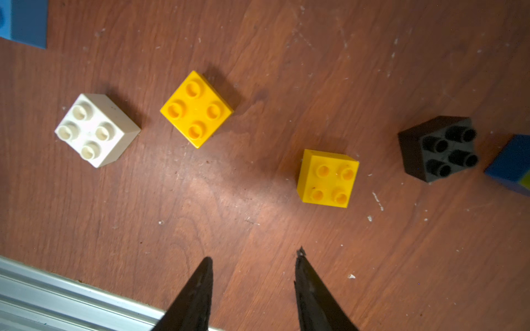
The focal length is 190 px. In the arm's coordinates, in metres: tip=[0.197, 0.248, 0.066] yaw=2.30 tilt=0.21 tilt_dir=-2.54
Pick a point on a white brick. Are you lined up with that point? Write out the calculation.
White brick: pixel (95, 130)
Where the gripper would land: (258, 212)
Error right in the picture ≈ -0.096 m
Error up in the picture ≈ 0.062 m
Picture right, in the arm's axes = (cos(yaw), sin(yaw)) = (cos(2.30), sin(2.30)) = (-0.666, 0.746)
Picture up, in the arm's axes = (-sin(yaw), cos(yaw)) = (-0.746, -0.666)
Move = error right × picture right + error up × picture up = -0.096 × (-0.666, 0.746) + 0.062 × (-0.746, -0.666) = (0.018, -0.113) m
New position = tip + move = (0.197, 0.248) + (0.018, -0.113) = (0.215, 0.135) m
Length of the move = √(0.018² + (-0.113)²) = 0.114 m
Lined up (within 0.02 m)? 0.114 ≥ 0.02, so no
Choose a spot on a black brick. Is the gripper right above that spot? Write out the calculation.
Black brick: pixel (439, 149)
Where the gripper would land: (258, 212)
Error right in the picture ≈ 0.114 m
Error up in the picture ≈ 0.052 m
Picture right, in the arm's axes = (cos(yaw), sin(yaw)) = (cos(2.30), sin(2.30)) = (-0.666, 0.746)
Picture up, in the arm's axes = (-sin(yaw), cos(yaw)) = (-0.746, -0.666)
Move = error right × picture right + error up × picture up = 0.114 × (-0.666, 0.746) + 0.052 × (-0.746, -0.666) = (-0.115, 0.050) m
New position = tip + move = (0.197, 0.248) + (-0.115, 0.050) = (0.082, 0.298) m
Length of the move = √((-0.115)² + 0.050²) = 0.125 m
Lined up (within 0.02 m)? 0.125 ≥ 0.02, so no
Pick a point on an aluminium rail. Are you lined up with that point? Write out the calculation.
Aluminium rail: pixel (57, 293)
Where the gripper would land: (258, 212)
Error right in the picture ≈ -0.181 m
Error up in the picture ≈ -0.077 m
Picture right, in the arm's axes = (cos(yaw), sin(yaw)) = (cos(2.30), sin(2.30)) = (-0.666, 0.746)
Picture up, in the arm's axes = (-sin(yaw), cos(yaw)) = (-0.746, -0.666)
Move = error right × picture right + error up × picture up = -0.181 × (-0.666, 0.746) + (-0.077) × (-0.746, -0.666) = (0.178, -0.084) m
New position = tip + move = (0.197, 0.248) + (0.178, -0.084) = (0.375, 0.164) m
Length of the move = √(0.178² + (-0.084)²) = 0.197 m
Lined up (within 0.02 m)? 0.197 ≥ 0.02, so no
